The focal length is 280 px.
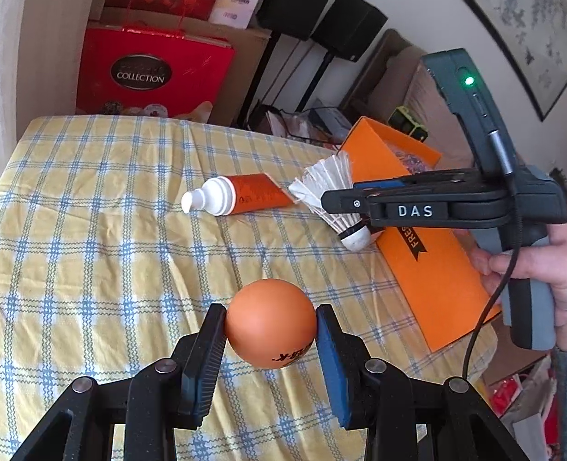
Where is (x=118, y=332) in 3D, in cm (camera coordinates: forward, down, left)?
(14.6, 6.2, 10.1)

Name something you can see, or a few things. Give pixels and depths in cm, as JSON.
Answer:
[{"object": "orange ping-pong ball", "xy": [270, 321], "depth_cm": 9.7}]

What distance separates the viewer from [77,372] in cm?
11.7

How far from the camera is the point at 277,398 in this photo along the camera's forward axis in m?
0.162

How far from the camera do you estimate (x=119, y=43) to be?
350 mm

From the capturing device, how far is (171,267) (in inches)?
7.58

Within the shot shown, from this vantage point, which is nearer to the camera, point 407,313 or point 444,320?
point 444,320

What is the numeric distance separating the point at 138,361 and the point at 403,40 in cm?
126.4

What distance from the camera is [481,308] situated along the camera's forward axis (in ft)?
0.686

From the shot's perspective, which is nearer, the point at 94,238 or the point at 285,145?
the point at 94,238

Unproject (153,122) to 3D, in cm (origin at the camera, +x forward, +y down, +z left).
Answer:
(29.1, -12.7, 14.9)

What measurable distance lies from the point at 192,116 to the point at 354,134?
0.347 m

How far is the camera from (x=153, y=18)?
392 mm

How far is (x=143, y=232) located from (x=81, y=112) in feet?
1.392

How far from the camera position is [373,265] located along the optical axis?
11.78 inches

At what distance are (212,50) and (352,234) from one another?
1.363 feet

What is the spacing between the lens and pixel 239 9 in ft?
1.607

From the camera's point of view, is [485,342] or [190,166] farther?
[485,342]
